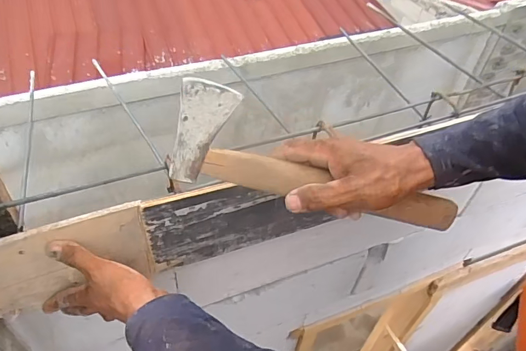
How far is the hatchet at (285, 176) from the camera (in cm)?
42.8
